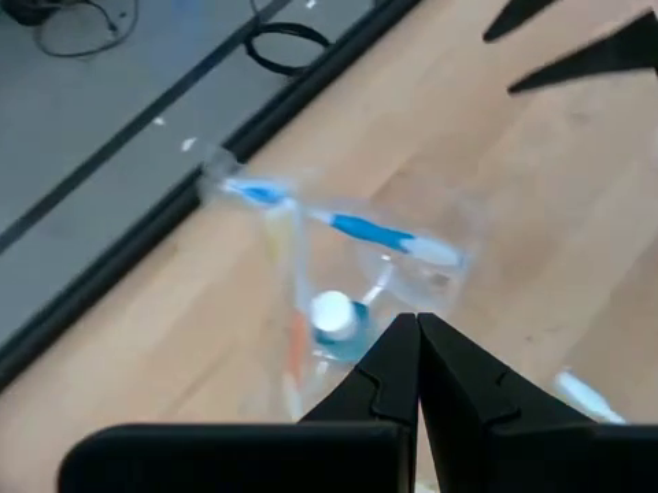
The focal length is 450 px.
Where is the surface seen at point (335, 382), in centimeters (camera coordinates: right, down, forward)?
(0.5, 9.6, 31.1)

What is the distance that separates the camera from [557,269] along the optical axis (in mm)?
305

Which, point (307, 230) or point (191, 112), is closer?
point (307, 230)

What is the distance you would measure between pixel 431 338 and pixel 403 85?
35.4cm

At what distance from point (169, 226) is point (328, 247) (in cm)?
13.9

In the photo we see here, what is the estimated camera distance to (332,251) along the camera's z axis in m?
0.352

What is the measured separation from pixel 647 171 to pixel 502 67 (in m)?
0.151

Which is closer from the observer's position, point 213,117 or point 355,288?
point 355,288

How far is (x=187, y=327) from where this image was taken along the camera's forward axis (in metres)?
0.356

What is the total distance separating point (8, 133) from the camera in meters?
1.771

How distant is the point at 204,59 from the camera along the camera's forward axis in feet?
5.531

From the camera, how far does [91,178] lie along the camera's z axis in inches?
62.56

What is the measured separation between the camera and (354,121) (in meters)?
0.395

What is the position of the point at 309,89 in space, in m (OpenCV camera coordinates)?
(-0.017, -0.141, 0.404)

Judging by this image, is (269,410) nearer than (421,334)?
No

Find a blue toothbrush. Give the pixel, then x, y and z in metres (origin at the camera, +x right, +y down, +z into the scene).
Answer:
(362, 229), at (0.020, -0.010, 0.259)

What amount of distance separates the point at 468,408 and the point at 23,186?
6.328 feet

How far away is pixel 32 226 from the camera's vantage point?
1568 millimetres
